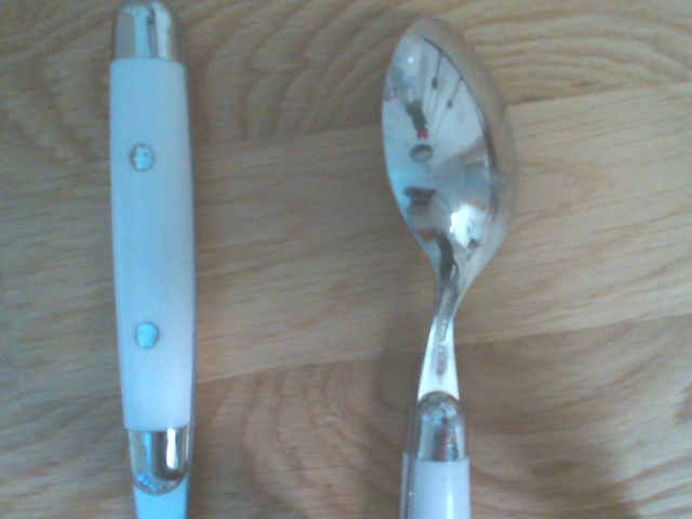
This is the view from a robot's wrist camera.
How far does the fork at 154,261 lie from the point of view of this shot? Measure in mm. about 130 mm
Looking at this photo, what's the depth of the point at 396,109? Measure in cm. about 13.4 cm
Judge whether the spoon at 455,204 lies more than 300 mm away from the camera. no
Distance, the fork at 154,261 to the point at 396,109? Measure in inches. about 2.3 in
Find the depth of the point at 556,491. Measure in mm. about 147 mm
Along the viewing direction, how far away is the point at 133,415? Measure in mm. about 131 mm
